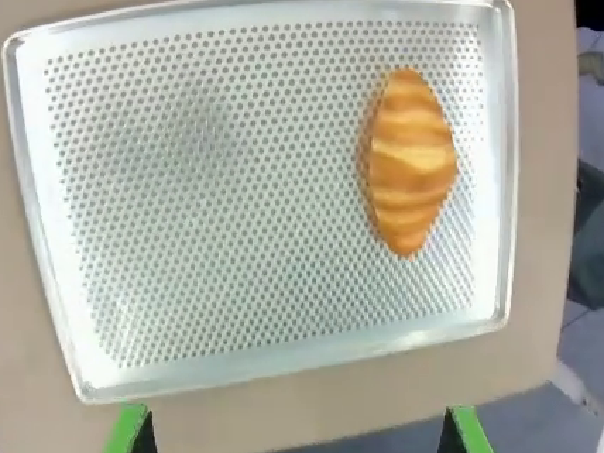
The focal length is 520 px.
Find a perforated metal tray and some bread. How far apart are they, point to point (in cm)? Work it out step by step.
Perforated metal tray: at (188, 131), depth ≈ 36.8 cm
Bread: at (411, 162), depth ≈ 36.0 cm
Difference across the image ≈ 16.5 cm
Depth difference = 36.8 - 36.0 = 0.8 cm
Total distance = √(difference across the image² + depth difference²) = √(16.5² + 0.8²) = 16.5 cm
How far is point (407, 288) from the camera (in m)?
0.45
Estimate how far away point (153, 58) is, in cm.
34.3
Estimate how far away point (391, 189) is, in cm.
37.5
